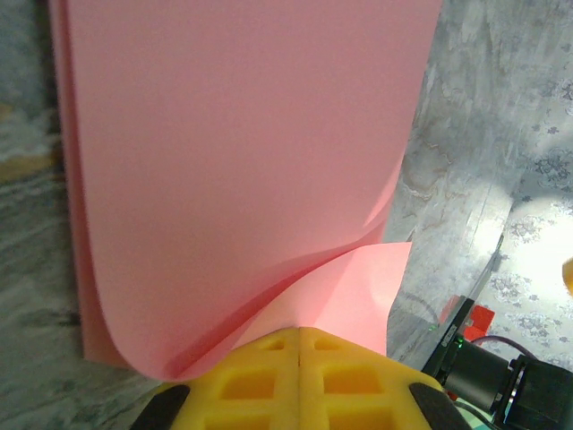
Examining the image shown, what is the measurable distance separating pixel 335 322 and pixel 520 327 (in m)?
0.715

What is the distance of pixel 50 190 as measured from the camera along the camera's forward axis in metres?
0.039

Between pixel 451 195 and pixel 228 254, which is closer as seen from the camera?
pixel 228 254

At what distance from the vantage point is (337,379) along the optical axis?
0.071m

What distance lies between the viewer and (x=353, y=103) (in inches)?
3.21

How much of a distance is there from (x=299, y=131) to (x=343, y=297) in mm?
57

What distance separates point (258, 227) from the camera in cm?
6.9

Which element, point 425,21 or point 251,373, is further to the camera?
point 425,21

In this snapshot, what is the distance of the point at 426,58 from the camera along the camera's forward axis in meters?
0.106

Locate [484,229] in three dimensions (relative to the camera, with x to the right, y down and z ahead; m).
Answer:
(0.203, 0.015, 0.365)

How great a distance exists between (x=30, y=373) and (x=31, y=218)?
2.1 centimetres

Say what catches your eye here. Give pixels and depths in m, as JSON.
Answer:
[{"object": "sheet", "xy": [242, 133], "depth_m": 0.058}]

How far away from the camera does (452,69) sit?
5.13 inches

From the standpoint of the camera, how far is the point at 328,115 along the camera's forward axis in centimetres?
7.5

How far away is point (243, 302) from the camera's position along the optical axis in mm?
73

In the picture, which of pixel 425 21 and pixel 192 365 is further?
pixel 425 21

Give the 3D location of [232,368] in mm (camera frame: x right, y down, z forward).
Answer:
(-12, 31, 70)

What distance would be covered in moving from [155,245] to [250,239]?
0.81 inches
